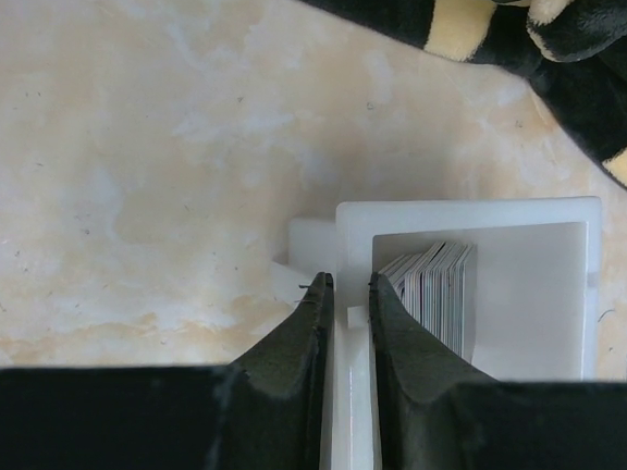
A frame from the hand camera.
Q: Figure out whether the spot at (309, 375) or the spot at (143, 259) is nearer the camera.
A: the spot at (309, 375)
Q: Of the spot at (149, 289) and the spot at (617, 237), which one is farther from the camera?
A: the spot at (617, 237)
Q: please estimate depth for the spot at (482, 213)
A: 16.3cm
